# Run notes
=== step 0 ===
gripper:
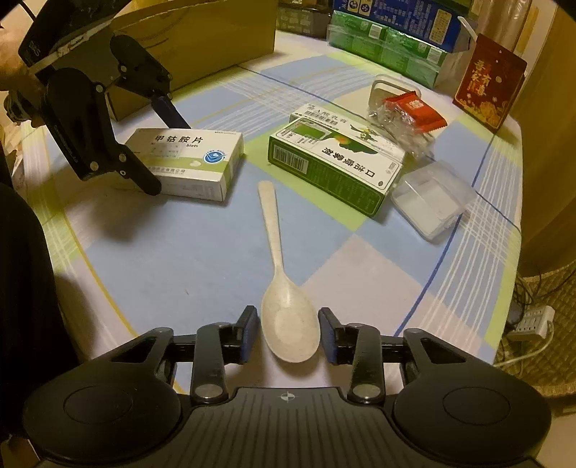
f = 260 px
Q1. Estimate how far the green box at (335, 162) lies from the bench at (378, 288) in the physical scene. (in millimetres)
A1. about 110 millimeters

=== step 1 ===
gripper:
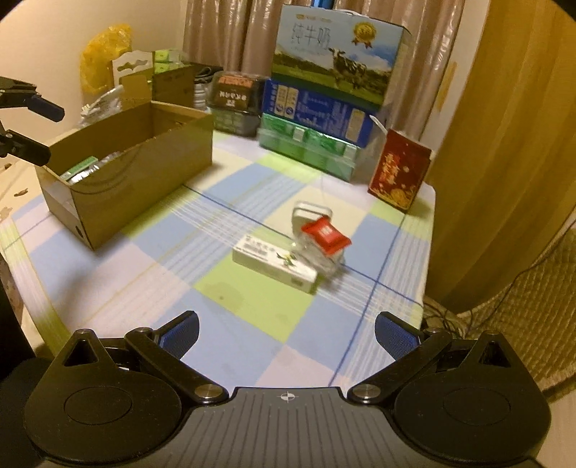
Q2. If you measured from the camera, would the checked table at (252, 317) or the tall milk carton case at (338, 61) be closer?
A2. the checked table

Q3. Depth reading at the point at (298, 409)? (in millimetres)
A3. about 53 millimeters

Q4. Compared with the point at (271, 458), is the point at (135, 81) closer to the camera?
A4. no

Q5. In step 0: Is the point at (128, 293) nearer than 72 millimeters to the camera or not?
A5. no

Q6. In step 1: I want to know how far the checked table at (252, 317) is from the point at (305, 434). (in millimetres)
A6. about 309 millimeters

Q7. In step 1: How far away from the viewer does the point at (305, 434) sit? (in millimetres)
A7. about 45 millimeters

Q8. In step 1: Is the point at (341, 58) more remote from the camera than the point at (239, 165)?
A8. no

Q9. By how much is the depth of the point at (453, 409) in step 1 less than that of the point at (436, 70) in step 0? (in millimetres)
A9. 332 millimeters

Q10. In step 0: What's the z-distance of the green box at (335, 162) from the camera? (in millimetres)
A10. about 219 millimeters

